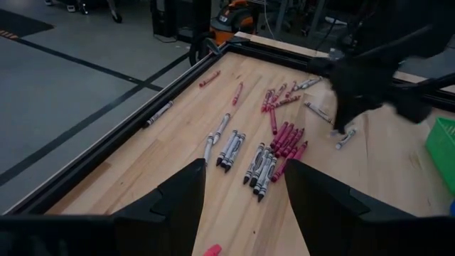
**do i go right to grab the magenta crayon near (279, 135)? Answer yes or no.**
Yes

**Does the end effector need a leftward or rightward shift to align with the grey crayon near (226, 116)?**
left

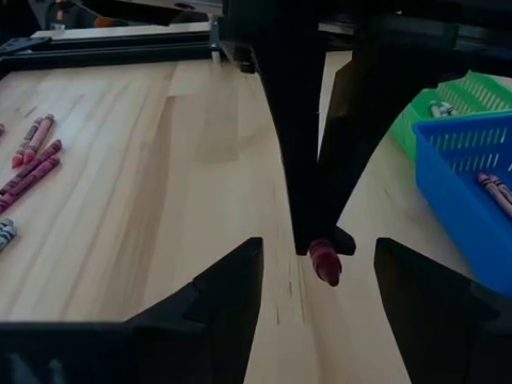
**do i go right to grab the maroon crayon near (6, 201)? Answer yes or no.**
No

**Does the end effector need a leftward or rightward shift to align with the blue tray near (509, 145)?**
right

